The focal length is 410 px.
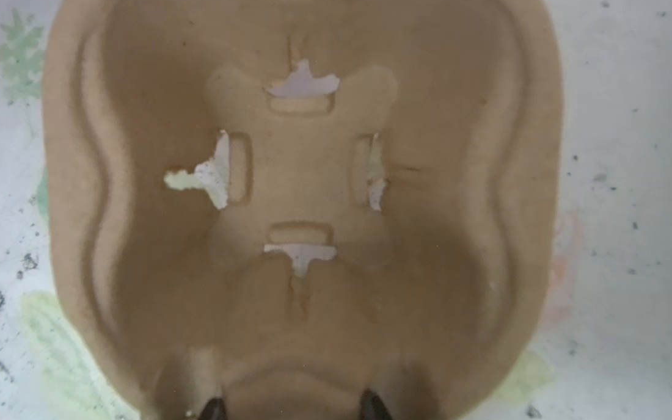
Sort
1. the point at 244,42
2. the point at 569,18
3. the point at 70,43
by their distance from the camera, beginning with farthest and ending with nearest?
1. the point at 569,18
2. the point at 244,42
3. the point at 70,43

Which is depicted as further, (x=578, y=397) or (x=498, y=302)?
(x=578, y=397)

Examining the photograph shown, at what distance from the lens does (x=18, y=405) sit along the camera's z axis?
14.9cm

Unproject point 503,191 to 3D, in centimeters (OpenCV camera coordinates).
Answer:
(3.2, -0.3, 8.5)

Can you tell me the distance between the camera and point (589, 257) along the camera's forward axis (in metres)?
0.154

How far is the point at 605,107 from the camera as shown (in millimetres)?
153

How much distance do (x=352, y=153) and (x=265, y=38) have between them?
0.139 feet

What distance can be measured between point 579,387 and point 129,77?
0.169 metres

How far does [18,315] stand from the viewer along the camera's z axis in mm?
148

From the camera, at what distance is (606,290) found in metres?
0.154

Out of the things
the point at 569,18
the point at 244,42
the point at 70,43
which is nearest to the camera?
the point at 70,43

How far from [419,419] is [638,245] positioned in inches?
4.42

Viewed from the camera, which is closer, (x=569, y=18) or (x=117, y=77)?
(x=117, y=77)

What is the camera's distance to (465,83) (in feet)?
0.300

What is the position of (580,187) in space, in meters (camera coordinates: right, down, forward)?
(0.084, -0.008, 0.153)

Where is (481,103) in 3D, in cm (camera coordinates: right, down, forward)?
(2.9, -2.0, 8.6)

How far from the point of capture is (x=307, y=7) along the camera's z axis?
0.085m

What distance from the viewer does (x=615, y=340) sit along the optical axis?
0.508ft

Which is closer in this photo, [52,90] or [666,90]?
[52,90]

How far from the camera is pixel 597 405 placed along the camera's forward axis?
155 millimetres

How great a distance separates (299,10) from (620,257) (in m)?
0.137

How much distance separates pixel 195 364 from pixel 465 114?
78 mm

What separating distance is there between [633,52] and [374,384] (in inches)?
5.62
